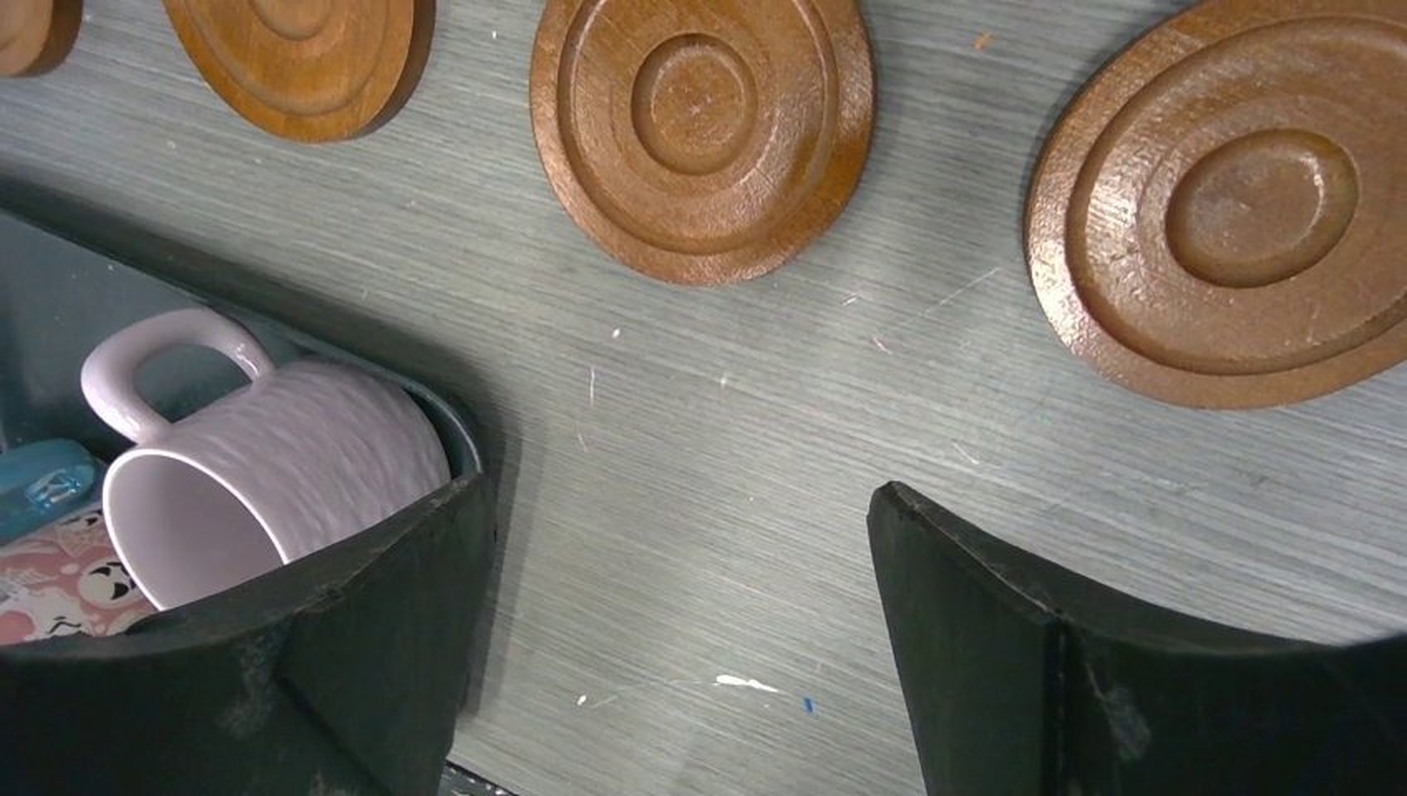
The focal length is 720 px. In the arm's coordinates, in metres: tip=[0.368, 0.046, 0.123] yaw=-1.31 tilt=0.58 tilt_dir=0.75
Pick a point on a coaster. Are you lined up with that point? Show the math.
Coaster: at (701, 95)
Going straight down, the gripper lands at: (780, 348)
Offset right in the image ~ -0.026 m
Offset up in the image ~ 0.081 m
Image right, in the arm's axes = (cos(yaw), sin(yaw)) = (cos(-1.31), sin(-1.31)) = (0.258, -0.966)
Image up, in the arm's axes = (-sin(yaw), cos(yaw)) = (0.966, 0.258)
Move = offset right * image right + offset up * image up = -0.026 * (0.258, -0.966) + 0.081 * (0.966, 0.258) = (0.072, 0.046) m
Target = tip + move = (0.368, 0.046) + (0.072, 0.046) = (0.440, 0.092) m
Distance to move = sqrt(0.072**2 + 0.046**2) = 0.085 m
Lined up (within 0.02 m)? 0.085 >= 0.02, so no
